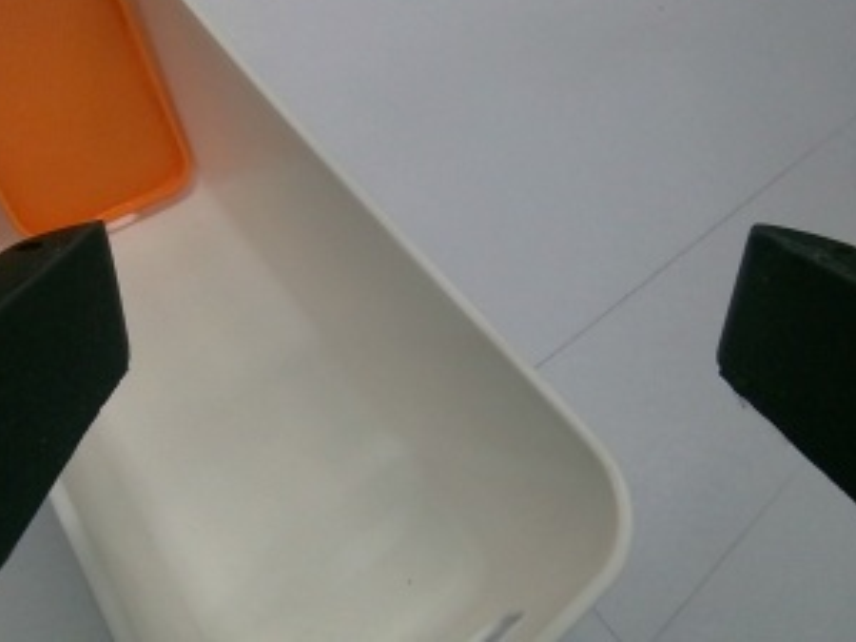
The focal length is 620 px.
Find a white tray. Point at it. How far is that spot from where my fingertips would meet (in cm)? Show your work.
Where the fingertips would meet: pixel (409, 273), depth ≈ 10.8 cm
White tray: pixel (338, 483), depth ≈ 21.4 cm
Forward = object depth - fingertip depth = 21.4 - 10.8 = 10.6 cm
Right of the fingertips ≈ -2.0 cm
Down from the fingertips ≈ 6.8 cm
Total distance = √(forward² + right² + down²) = √(10.6² + (-2.0)² + 6.8²) = 12.8 cm
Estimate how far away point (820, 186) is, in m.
0.326
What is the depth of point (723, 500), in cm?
22.8
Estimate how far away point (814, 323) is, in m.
0.074
